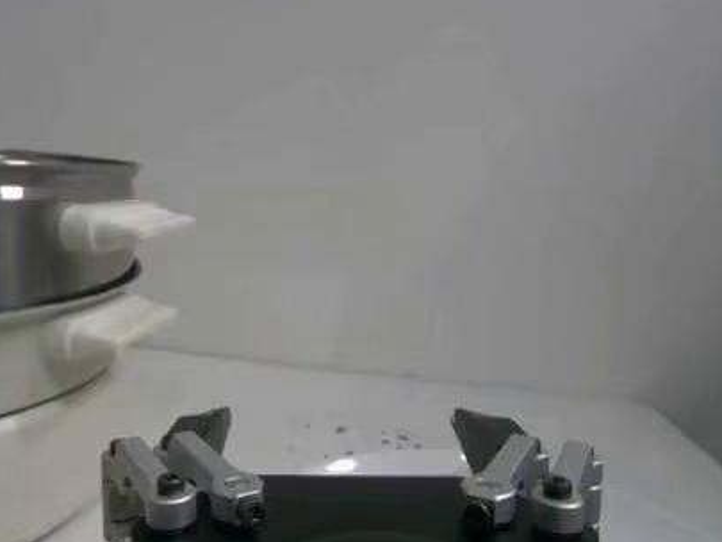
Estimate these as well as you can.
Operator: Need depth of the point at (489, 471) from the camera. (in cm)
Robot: 16.7 cm.
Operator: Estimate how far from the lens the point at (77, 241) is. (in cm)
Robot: 29.3 cm.
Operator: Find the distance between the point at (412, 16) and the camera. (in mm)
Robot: 591 mm.
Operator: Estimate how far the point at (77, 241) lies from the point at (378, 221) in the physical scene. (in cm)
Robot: 37.6 cm.
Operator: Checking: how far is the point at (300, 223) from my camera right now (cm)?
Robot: 63.3 cm.
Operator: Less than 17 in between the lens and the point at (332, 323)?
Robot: No.
